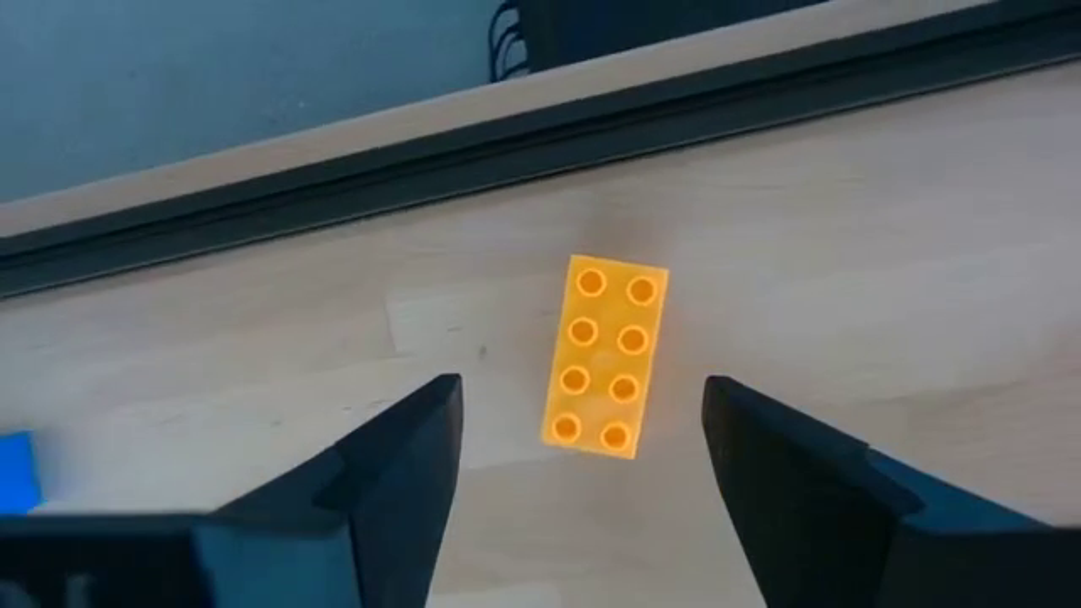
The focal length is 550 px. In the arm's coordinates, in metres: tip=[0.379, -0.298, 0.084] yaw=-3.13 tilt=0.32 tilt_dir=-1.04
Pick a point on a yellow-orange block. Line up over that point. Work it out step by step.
Yellow-orange block: at (613, 294)
Going straight down, the gripper lands at: (604, 339)
Offset right in the picture ≈ 0.003 m
Offset up in the picture ≈ 0.015 m
Picture right, in the arm's axes = (cos(yaw), sin(yaw)) = (cos(-3.13), sin(-3.13)) = (-1.000, -0.012)
Picture up, in the arm's axes = (-sin(yaw), cos(yaw)) = (0.012, -1.000)
Move = offset right × picture right + offset up × picture up = 0.003 × (-1.000, -0.012) + 0.015 × (0.012, -1.000) = (-0.003, -0.015) m
Goal = tip + move = (0.379, -0.298) + (-0.003, -0.015) = (0.376, -0.313) m
Length of the move = √((-0.003)² + (-0.015)²) = 0.015 m
Lined up already (within 0.02 m)? 0.015 < 0.02, so yes
